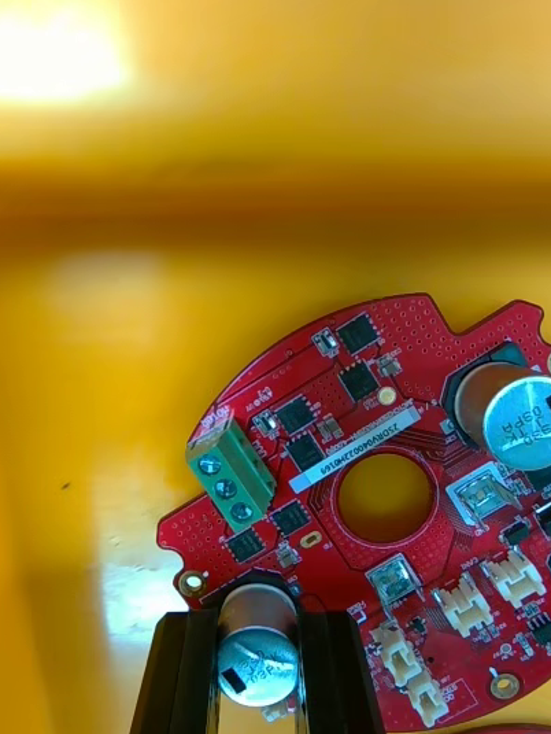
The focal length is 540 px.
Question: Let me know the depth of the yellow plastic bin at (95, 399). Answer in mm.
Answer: 108 millimeters

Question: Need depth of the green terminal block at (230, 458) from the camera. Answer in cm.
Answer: 10.3 centimeters

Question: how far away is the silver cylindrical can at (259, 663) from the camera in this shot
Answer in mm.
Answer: 95 millimeters

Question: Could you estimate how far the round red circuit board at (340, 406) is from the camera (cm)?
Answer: 11.0 centimeters

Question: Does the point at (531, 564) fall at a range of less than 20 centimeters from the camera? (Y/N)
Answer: Y

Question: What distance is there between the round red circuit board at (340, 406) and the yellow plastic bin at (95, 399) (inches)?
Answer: 2.0 inches

